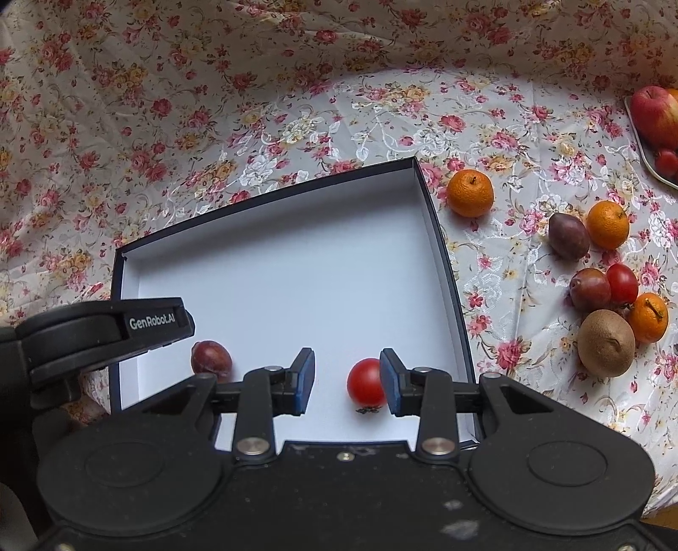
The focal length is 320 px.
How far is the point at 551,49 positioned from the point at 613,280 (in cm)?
28.5

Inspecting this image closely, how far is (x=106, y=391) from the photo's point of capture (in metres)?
0.292

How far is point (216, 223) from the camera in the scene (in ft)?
0.910

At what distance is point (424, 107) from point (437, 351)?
0.252 meters

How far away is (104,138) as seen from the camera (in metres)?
0.293

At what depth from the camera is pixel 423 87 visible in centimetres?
31.2

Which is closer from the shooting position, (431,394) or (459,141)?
(431,394)

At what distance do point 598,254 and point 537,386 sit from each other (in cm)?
13.1

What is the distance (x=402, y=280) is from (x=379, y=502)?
0.697 feet

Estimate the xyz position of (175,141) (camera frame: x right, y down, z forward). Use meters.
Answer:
(-0.228, -0.180, 0.344)

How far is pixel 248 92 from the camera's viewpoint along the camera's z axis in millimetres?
348

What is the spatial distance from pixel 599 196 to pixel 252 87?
1.392 ft

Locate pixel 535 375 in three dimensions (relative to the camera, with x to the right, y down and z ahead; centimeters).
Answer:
(14.4, 7.5, 20.5)

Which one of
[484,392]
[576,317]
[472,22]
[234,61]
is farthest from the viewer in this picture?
[234,61]

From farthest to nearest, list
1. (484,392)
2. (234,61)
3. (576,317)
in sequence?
(234,61), (576,317), (484,392)

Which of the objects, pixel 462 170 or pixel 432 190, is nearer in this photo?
pixel 462 170

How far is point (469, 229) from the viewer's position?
25.2cm

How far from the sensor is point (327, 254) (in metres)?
0.269

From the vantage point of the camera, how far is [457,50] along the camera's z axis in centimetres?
30.5

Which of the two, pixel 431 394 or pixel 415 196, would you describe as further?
pixel 415 196

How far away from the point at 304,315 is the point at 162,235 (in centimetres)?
17.2

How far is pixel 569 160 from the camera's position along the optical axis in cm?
24.9

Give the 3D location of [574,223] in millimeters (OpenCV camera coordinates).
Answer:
(180, -43, 203)
